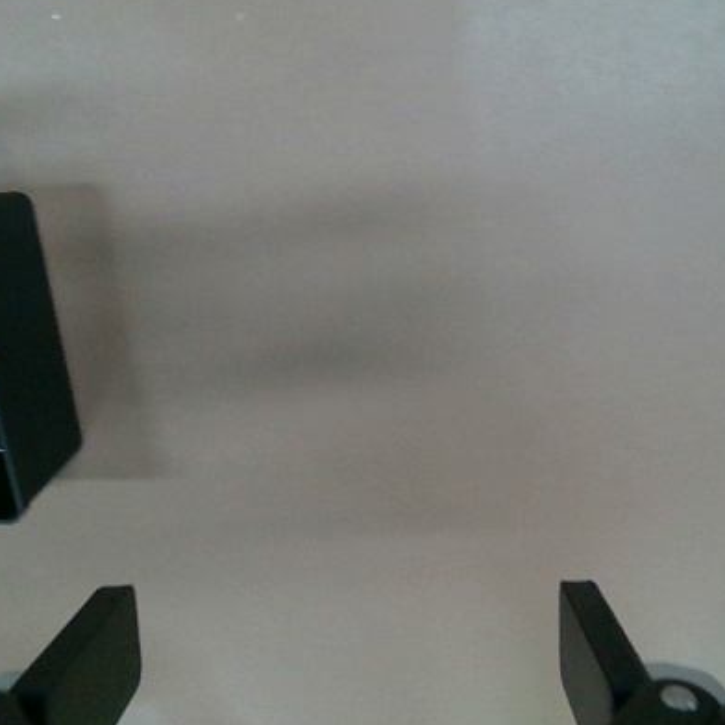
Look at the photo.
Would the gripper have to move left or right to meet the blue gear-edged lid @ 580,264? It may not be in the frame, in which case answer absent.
absent
